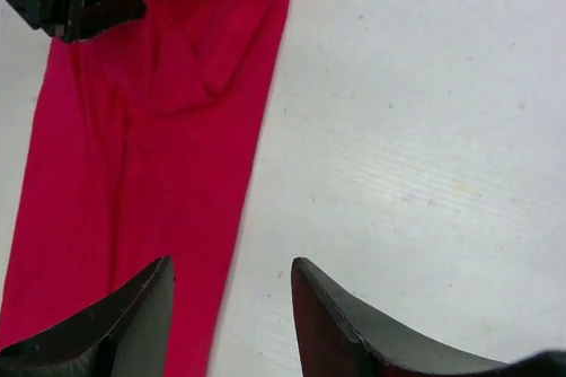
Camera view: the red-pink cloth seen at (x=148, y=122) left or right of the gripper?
left

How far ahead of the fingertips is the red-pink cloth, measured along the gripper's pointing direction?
22 centimetres

